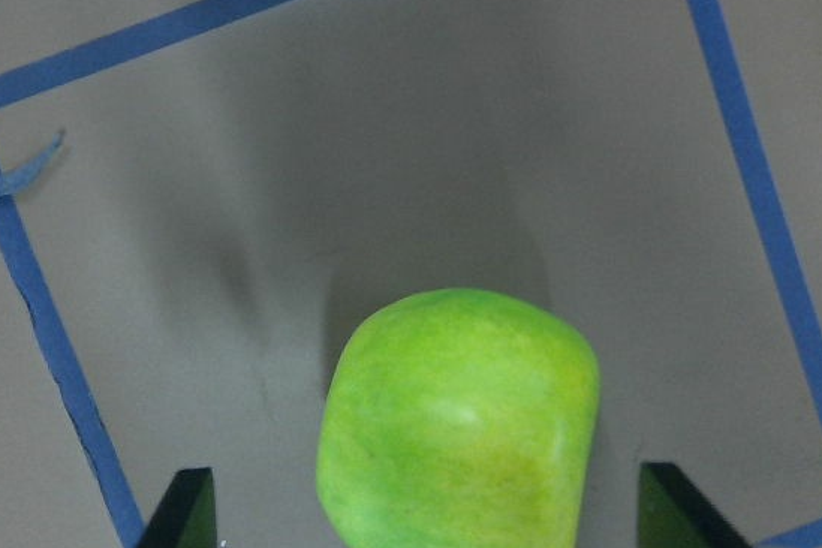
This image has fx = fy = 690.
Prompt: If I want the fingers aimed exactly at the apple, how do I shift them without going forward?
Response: right: 1.2cm, up: 1.5cm

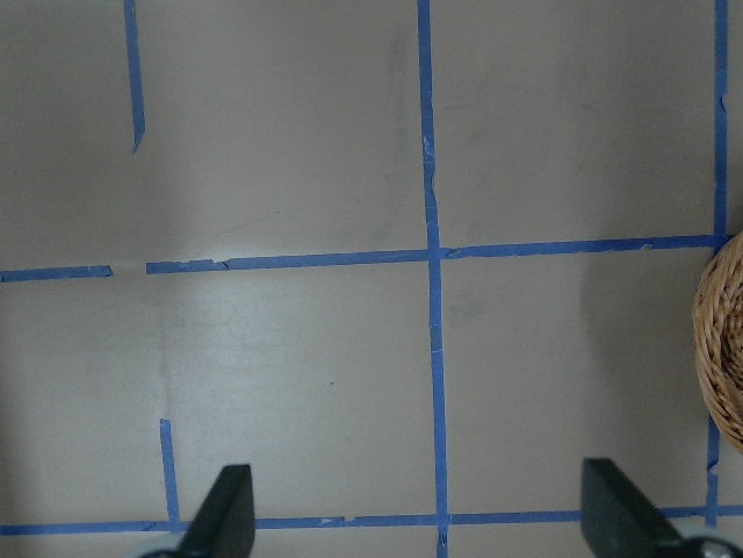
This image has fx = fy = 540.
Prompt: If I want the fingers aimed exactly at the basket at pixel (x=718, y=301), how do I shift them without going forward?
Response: right: 22.9cm, up: 1.8cm

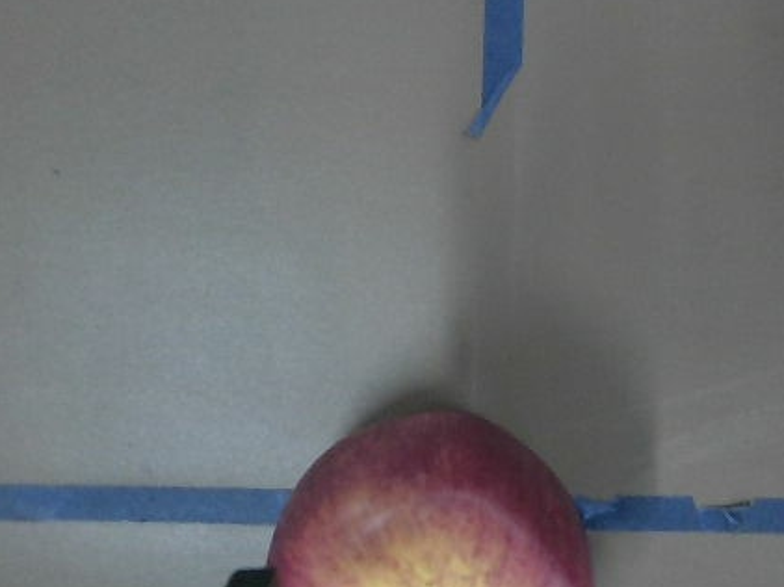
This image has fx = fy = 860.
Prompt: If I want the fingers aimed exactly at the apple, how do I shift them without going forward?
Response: left: 2.0cm, up: 0.3cm

